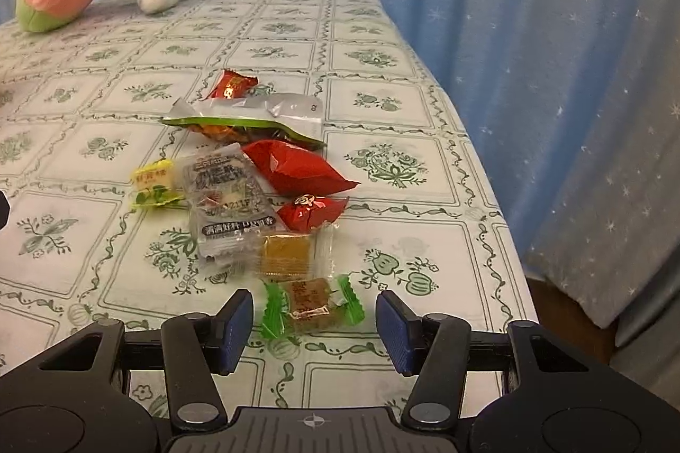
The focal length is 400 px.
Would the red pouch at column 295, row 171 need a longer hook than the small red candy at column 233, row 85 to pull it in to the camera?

no

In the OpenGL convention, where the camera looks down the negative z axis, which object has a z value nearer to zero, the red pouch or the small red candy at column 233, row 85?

the red pouch

